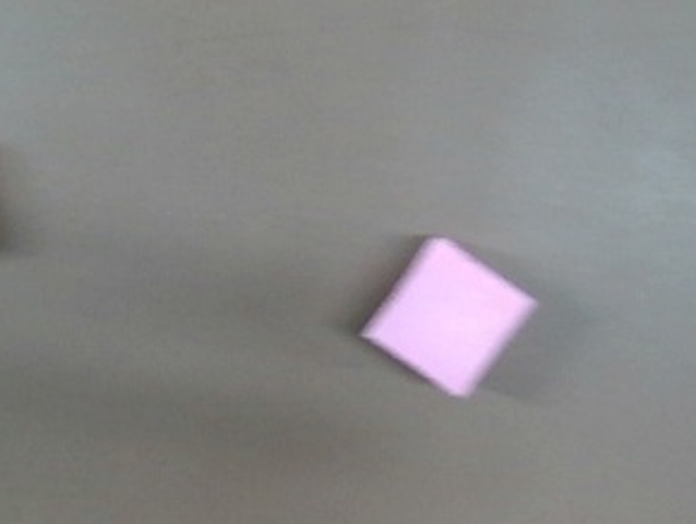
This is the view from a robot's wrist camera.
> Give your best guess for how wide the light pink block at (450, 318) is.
6.2 centimeters.
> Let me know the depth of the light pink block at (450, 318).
47.8 centimeters.
